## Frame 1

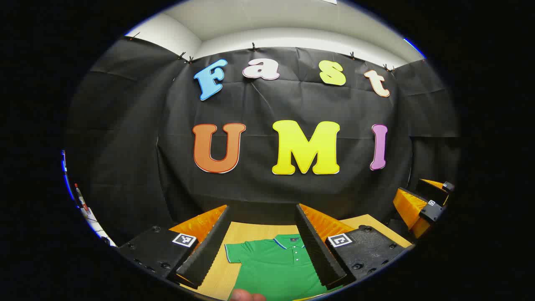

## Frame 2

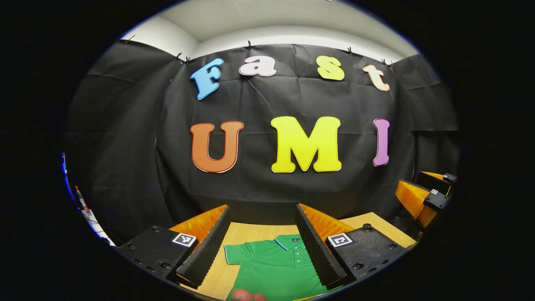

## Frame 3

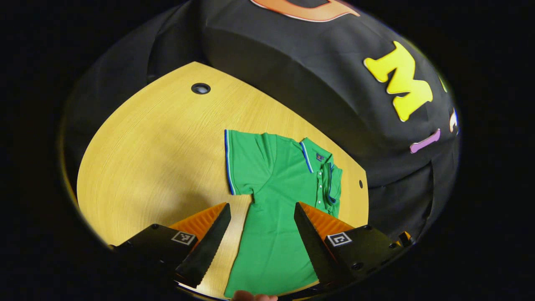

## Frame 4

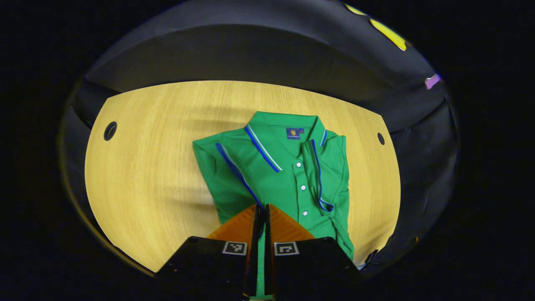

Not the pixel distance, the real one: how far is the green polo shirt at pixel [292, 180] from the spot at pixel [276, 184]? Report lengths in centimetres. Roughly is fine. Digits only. 3
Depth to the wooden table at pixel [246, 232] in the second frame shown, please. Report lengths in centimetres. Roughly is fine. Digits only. 53
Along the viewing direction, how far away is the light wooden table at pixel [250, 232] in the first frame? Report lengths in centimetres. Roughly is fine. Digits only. 54
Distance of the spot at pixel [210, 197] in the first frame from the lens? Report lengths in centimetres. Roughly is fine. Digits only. 63
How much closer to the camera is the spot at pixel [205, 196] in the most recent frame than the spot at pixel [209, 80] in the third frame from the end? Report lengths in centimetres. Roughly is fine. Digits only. 52
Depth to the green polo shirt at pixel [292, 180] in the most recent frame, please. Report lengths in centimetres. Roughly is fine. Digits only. 22
